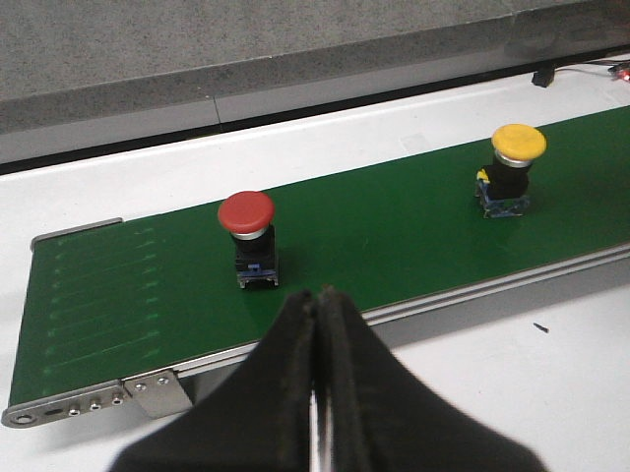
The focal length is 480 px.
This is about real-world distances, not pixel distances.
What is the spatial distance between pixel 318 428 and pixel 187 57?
20.25 inches

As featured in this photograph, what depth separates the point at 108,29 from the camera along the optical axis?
603 mm

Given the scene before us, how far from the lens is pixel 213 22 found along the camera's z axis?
1.981ft

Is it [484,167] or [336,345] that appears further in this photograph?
[484,167]

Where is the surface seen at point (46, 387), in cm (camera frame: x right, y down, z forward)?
(-18.2, 11.8, 33.0)

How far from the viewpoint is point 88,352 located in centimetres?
34.6

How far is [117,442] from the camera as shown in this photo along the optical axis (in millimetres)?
370

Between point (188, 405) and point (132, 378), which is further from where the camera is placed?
point (188, 405)

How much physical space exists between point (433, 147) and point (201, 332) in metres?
0.356

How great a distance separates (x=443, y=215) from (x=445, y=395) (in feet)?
0.472

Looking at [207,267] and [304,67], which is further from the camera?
[304,67]

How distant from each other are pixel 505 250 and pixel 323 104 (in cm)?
33.1

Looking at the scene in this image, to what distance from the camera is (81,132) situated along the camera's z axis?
574 millimetres

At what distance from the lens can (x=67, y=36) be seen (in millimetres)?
595

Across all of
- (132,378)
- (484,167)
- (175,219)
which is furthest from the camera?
(175,219)

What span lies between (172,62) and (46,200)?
21.0cm

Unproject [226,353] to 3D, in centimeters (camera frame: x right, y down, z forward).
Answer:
(-6.3, 9.9, 34.3)

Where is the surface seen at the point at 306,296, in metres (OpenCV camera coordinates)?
(-0.002, 0.019, 0.112)

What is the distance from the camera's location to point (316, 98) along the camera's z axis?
2.029 feet

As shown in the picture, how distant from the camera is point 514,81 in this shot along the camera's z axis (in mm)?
652

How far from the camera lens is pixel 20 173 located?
582 millimetres

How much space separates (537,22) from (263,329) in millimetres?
507

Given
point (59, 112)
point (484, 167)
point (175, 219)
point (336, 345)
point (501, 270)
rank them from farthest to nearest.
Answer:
1. point (59, 112)
2. point (175, 219)
3. point (484, 167)
4. point (501, 270)
5. point (336, 345)
